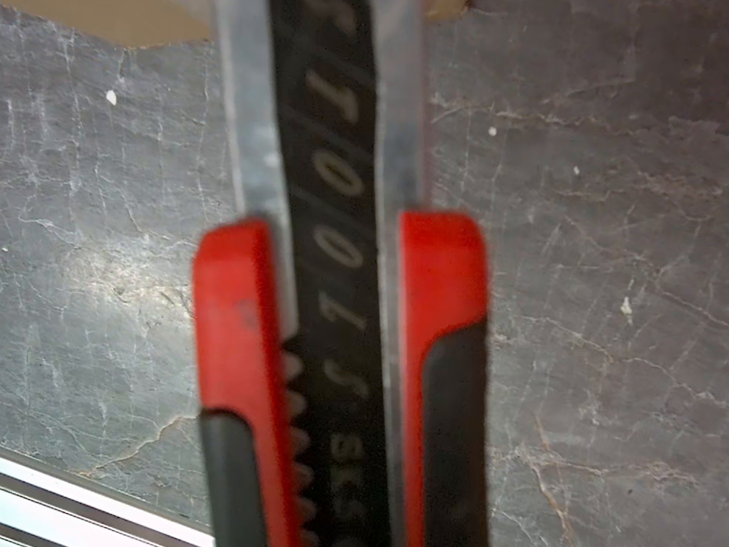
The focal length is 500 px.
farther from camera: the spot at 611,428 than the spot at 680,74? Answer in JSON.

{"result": true}

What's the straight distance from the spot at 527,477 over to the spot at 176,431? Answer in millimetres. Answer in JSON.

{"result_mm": 177}

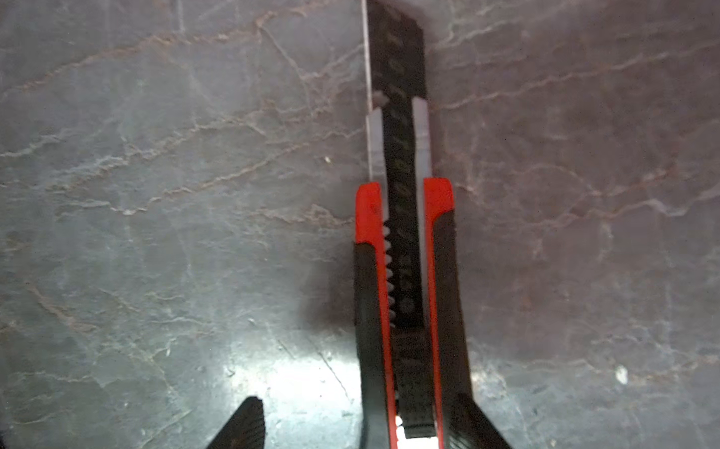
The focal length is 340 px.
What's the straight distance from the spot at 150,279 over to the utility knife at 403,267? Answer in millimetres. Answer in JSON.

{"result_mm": 91}

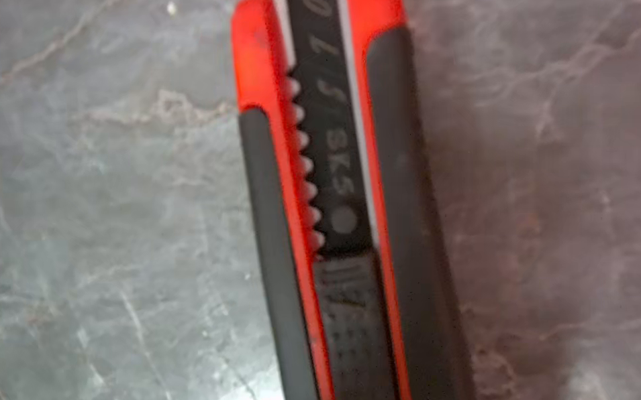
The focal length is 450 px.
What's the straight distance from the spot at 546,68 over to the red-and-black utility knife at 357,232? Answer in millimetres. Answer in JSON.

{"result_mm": 43}

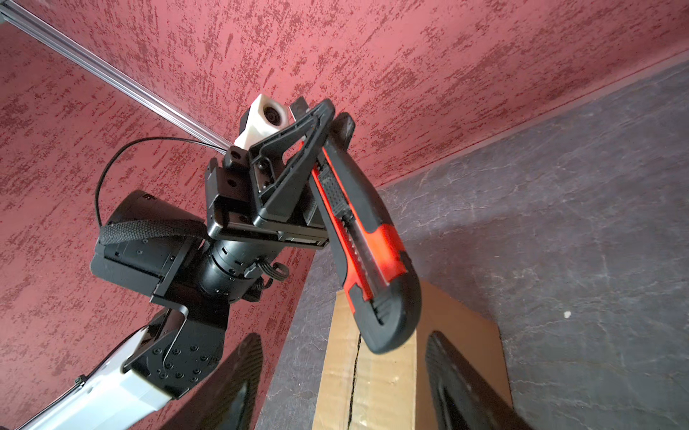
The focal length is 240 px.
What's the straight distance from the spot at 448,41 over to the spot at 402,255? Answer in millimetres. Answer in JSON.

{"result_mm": 379}

